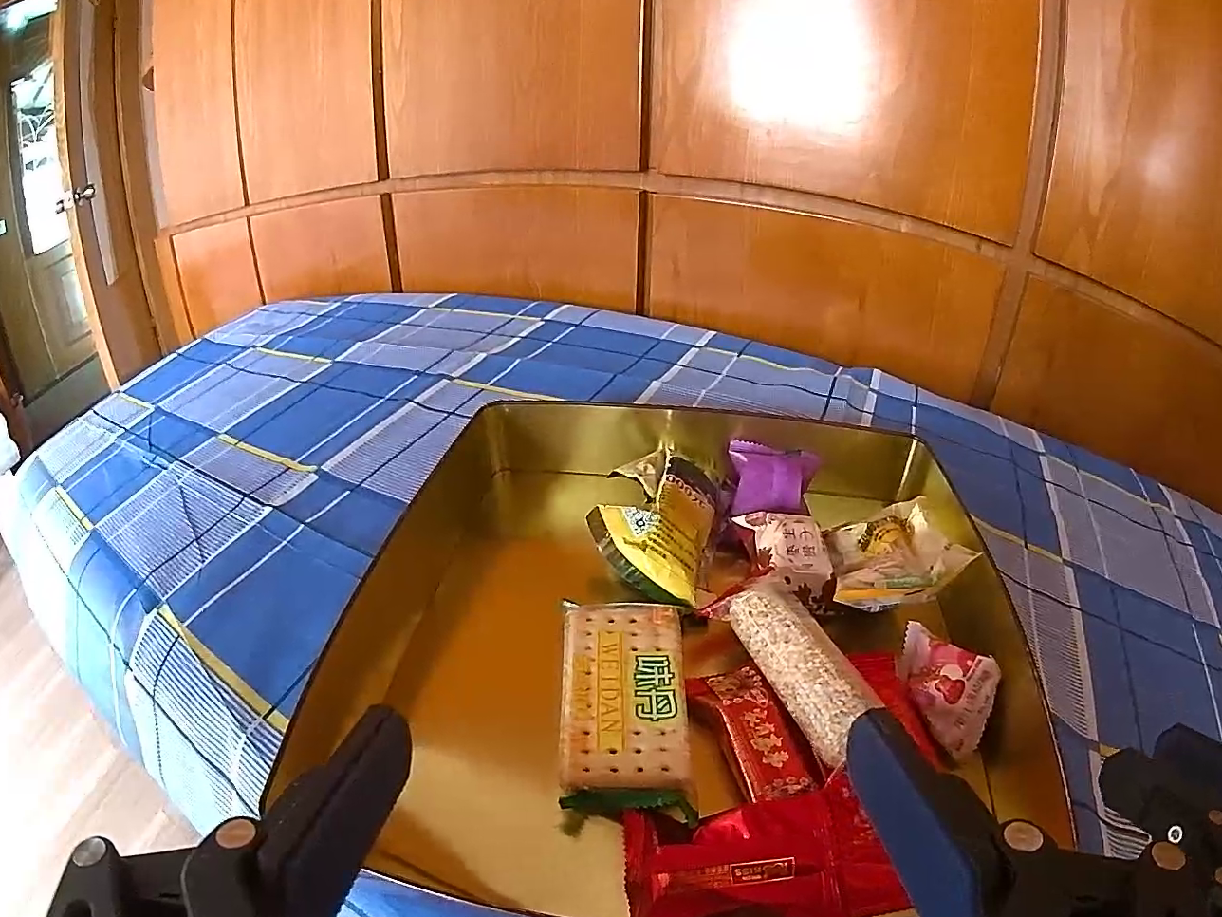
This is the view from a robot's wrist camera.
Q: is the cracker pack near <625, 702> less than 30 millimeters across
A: no
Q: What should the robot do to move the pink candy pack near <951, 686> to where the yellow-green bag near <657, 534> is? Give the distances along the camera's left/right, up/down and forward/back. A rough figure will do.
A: 121 millimeters left / 64 millimeters up / 59 millimeters forward
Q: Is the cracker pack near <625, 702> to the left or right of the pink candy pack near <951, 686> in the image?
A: left
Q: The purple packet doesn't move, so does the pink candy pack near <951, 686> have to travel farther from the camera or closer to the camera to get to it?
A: farther
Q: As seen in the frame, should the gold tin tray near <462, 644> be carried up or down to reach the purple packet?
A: up
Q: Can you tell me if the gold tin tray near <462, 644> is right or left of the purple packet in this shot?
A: left
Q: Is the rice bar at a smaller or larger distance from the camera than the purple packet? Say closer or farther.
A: closer
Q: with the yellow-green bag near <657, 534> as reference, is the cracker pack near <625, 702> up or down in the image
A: down
